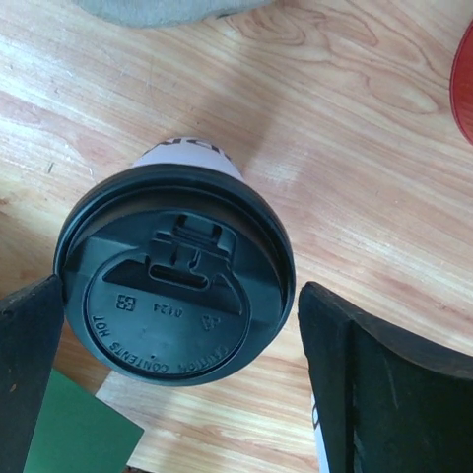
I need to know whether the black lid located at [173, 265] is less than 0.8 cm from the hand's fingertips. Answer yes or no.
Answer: no
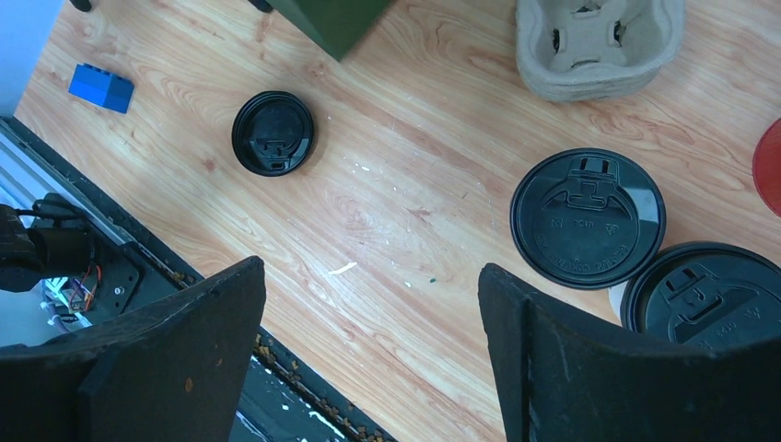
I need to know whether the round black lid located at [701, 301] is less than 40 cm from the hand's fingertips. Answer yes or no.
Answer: yes
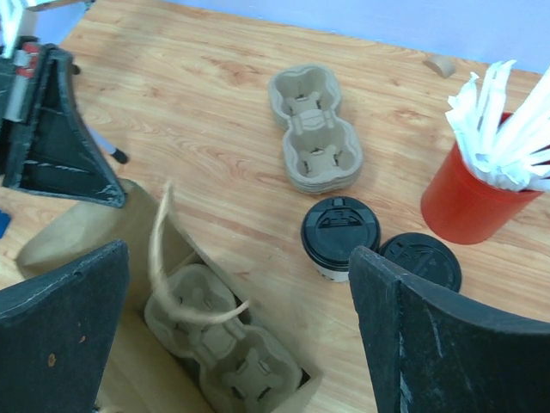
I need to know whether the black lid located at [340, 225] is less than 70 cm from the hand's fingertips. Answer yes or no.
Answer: yes
